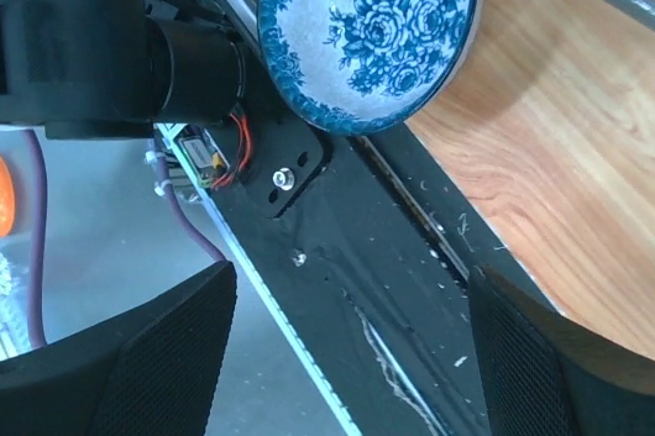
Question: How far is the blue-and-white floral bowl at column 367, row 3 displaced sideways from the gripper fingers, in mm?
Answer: Something like 3 mm to the right.

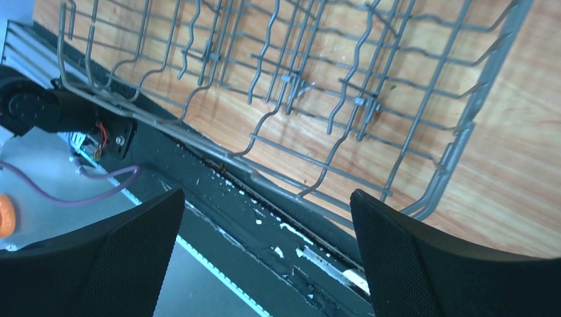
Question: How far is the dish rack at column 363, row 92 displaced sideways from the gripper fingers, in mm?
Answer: Something like 91 mm to the right.

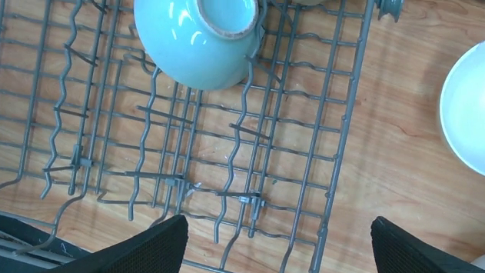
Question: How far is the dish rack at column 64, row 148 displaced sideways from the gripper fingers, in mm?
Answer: Something like 257 mm to the left.

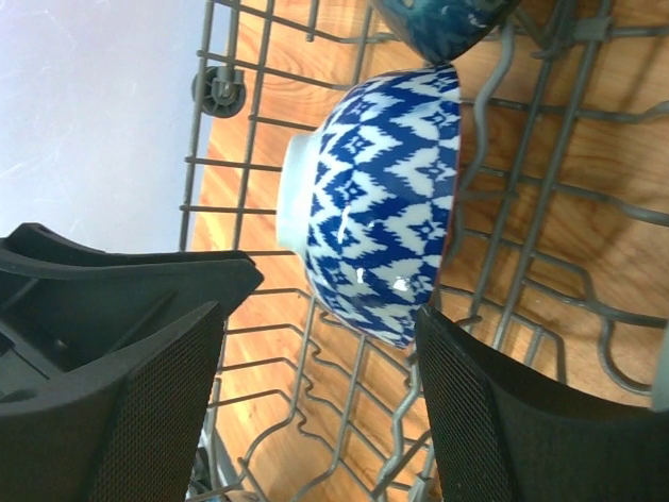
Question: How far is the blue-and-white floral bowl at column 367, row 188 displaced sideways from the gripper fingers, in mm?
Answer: Something like 15 mm to the right.

